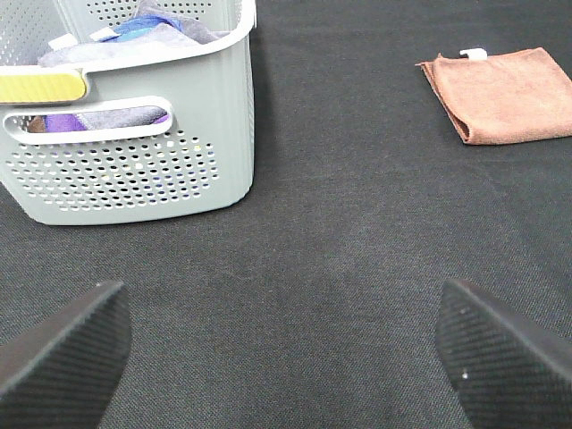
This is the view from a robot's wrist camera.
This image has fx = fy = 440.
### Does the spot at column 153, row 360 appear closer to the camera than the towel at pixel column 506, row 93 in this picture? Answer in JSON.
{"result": true}

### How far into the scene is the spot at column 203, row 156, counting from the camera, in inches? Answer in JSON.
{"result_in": 13.8}

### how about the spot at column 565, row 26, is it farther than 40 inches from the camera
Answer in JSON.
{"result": false}

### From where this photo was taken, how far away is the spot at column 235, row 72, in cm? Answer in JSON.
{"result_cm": 30.7}

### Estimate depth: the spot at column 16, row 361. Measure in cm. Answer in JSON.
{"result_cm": 7.3}

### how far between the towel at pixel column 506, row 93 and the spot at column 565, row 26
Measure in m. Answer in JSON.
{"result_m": 0.197}

